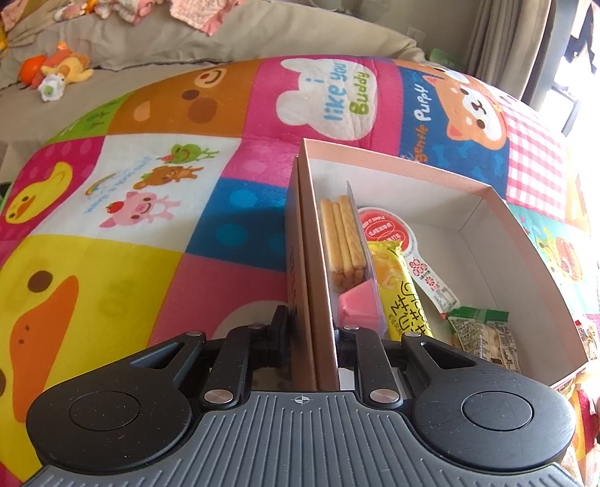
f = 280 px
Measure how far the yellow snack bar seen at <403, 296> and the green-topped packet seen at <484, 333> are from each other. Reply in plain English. distance from the yellow snack bar seen at <403, 296> to the green-topped packet seen at <484, 333> is roughly 7.8 cm
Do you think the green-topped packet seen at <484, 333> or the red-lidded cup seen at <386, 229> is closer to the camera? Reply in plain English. Out of the green-topped packet seen at <484, 333> and the red-lidded cup seen at <386, 229>, closest to the camera is the green-topped packet.
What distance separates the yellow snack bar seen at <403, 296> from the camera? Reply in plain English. The yellow snack bar seen at <403, 296> appears at a camera distance of 16.7 cm.
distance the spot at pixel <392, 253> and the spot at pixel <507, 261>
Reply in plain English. The straight-line distance between the spot at pixel <392, 253> and the spot at pixel <507, 261> is 12.5 cm.
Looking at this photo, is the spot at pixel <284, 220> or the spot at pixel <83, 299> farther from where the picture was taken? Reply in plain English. When the spot at pixel <284, 220> and the spot at pixel <83, 299> are compared by camera distance, the farther is the spot at pixel <284, 220>.
